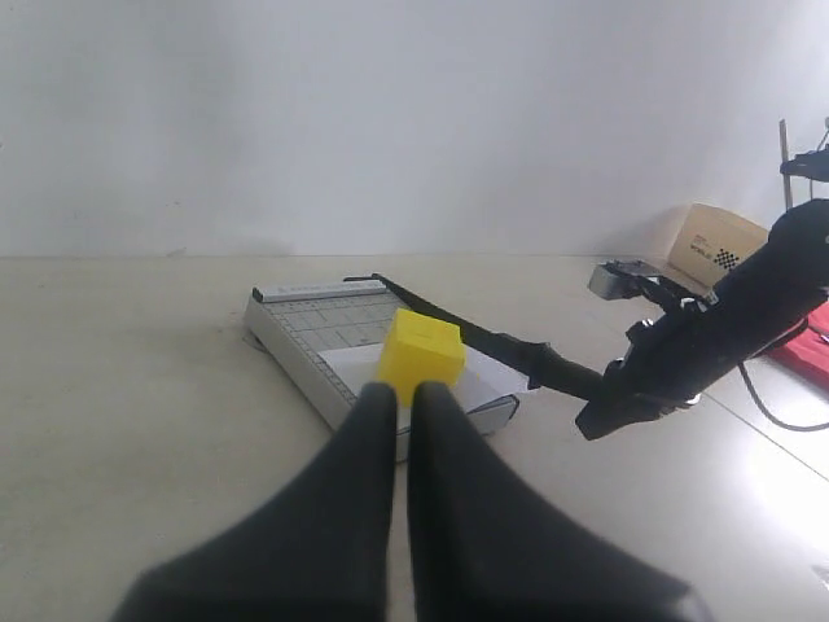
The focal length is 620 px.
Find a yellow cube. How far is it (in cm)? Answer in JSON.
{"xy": [424, 350], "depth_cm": 51.7}
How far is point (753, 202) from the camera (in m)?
1.65
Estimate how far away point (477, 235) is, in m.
1.02
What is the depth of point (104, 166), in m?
0.61
